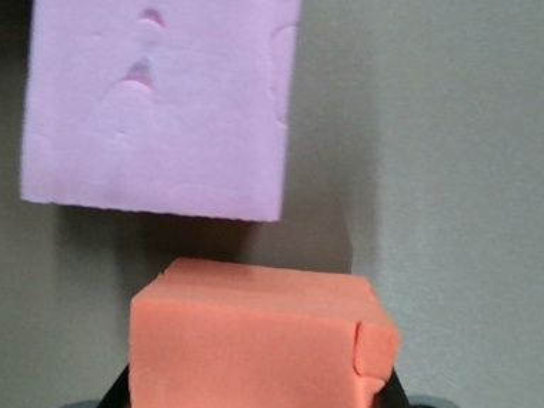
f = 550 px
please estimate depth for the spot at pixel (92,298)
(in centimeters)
19.3 centimeters
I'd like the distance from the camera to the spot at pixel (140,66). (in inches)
4.9 inches
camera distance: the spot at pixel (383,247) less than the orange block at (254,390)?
Nope
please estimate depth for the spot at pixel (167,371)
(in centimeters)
12.6 centimeters
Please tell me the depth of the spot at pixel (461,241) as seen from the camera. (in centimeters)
19.3 centimeters
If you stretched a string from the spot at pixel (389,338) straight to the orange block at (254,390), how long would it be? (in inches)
1.3 inches
